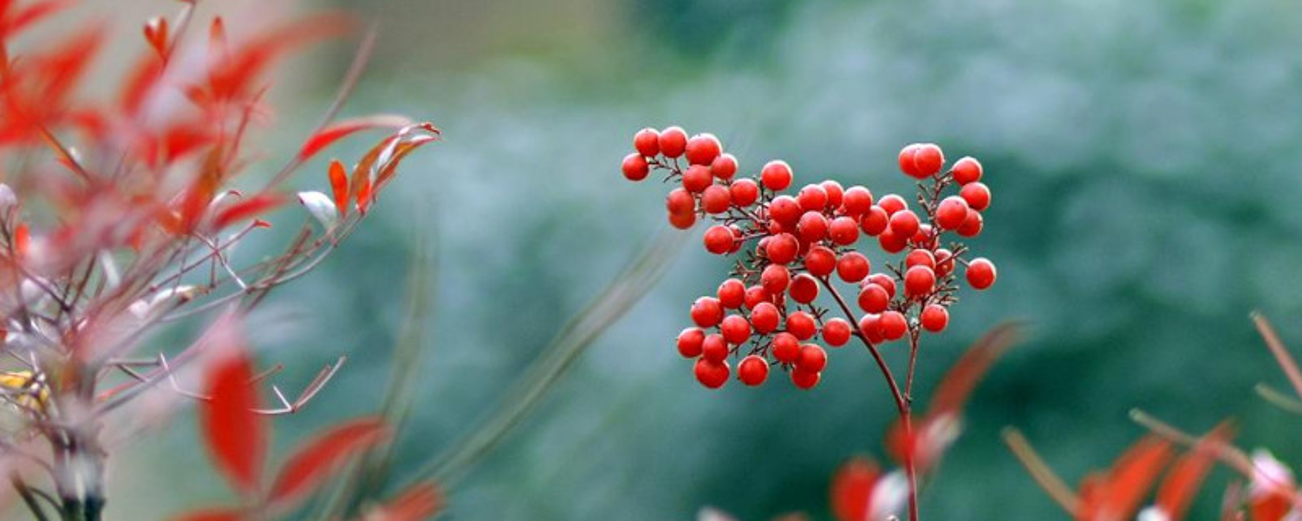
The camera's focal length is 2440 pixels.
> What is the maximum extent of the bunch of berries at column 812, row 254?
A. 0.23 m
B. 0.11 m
B.
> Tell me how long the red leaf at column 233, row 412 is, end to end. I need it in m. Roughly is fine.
0.03 m.
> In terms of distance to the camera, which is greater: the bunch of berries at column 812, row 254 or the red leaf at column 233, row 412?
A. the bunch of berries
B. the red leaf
A.
